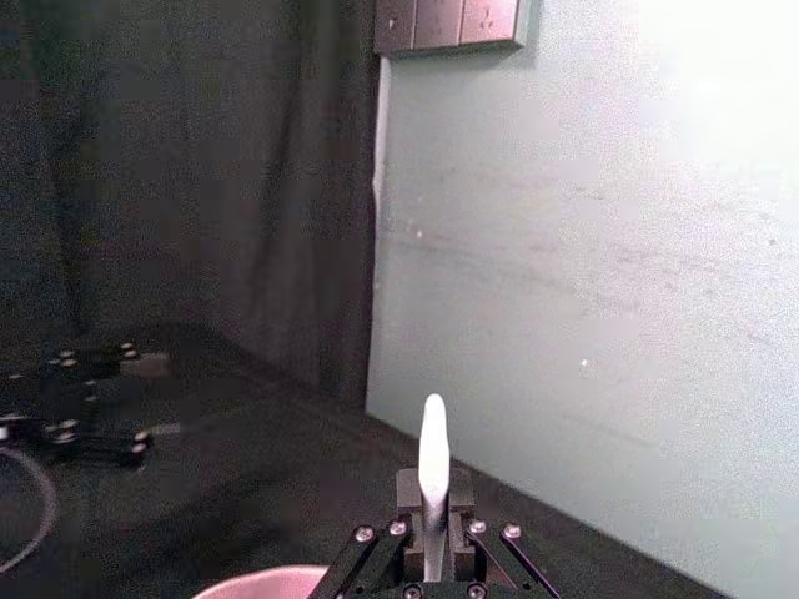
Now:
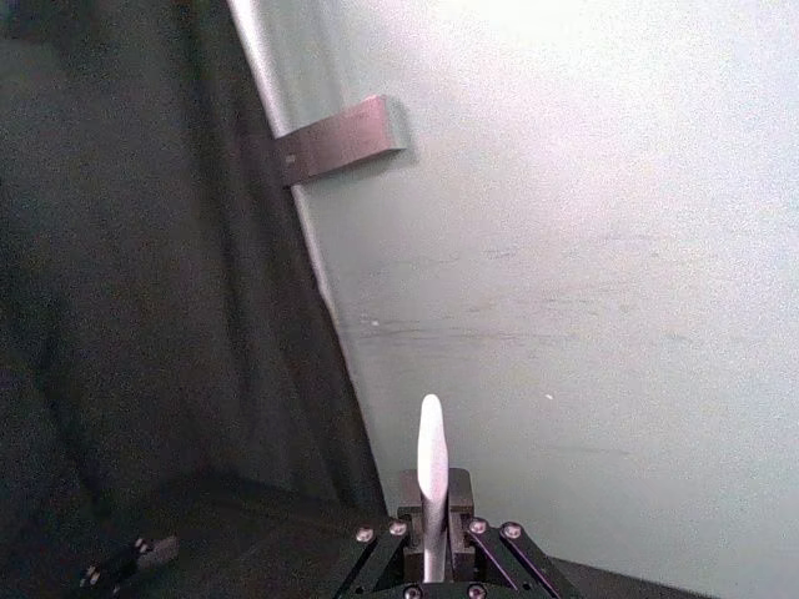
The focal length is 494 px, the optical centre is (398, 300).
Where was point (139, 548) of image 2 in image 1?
[125, 351]
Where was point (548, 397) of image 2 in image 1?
[585, 364]
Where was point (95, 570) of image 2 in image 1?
[71, 356]
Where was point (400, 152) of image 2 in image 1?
[515, 50]
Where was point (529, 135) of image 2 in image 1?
[677, 65]
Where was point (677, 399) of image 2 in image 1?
[727, 403]
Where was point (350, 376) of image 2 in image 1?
[373, 282]
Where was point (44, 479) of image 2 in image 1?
[33, 274]
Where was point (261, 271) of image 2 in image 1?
[318, 139]
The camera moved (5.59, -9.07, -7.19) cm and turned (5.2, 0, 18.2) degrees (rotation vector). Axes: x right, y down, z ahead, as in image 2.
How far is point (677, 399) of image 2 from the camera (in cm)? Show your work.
Match in image 1: (727, 403)
Lens distortion: small
Corrected for the turn = (727, 403) rotated by (-5.2, 0, -18.2) degrees = (754, 339)
Parallax in x = 754 - 677 = 77 px
Pixels from centre = 754 - 398 = 356 px
Depth = (focal length * move right - pixels from centre * move ahead) / parallax = (494 * 5.59 - 356 * (-7.19)) / 77 = (2761.46 - (-2559.64)) / 77 = 5321.1 / 77 = 69.1 cm
